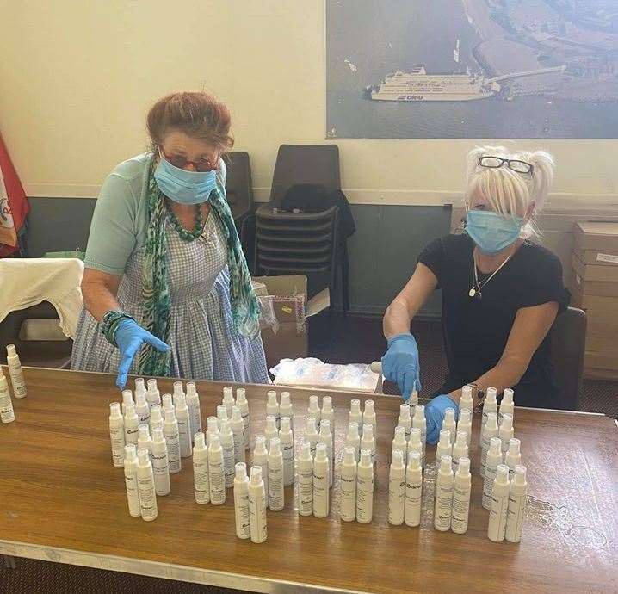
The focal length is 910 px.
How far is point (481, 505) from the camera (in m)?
1.754
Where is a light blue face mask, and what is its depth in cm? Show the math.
Location: (184, 183)
Opposite edges: (154, 175), (212, 190)
Span in the image = √((212 - 154)² + (190 - 175)²) = 60 px
Real span ≈ 14.4 cm
Depth = focal length × real span / span in the image = 910 × 14.4 / 60 = 218.4 cm
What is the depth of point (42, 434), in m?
1.993
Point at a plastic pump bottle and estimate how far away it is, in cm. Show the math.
Location: (397, 489)
Opposite edges: (395, 525), (398, 449)
Span in the image = √((398 - 395)² + (525 - 449)²) = 76 px
Real span ≈ 14.2 cm
Depth = focal length × real span / span in the image = 910 × 14.2 / 76 = 170.0 cm
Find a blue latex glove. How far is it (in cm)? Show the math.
Location: (132, 346)
Opposite edges: (118, 386), (139, 325)
Span in the image = √((139 - 118)² + (386 - 325)²) = 65 px
Real span ≈ 14.6 cm
Depth = focal length × real span / span in the image = 910 × 14.6 / 65 = 204.4 cm
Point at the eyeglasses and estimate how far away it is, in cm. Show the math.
Location: (186, 162)
Opposite edges: (161, 156), (218, 168)
Span in the image = √((218 - 161)² + (168 - 156)²) = 58 px
Real span ≈ 14.0 cm
Depth = focal length × real span / span in the image = 910 × 14.0 / 58 = 219.7 cm
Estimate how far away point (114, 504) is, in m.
1.779
